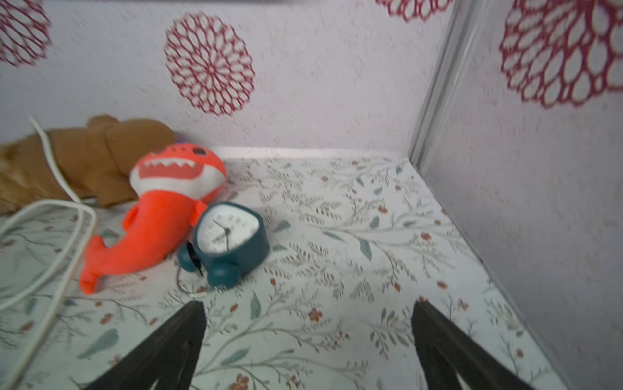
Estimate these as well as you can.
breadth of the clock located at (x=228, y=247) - 92 mm
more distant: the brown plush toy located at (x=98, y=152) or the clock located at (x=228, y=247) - the brown plush toy
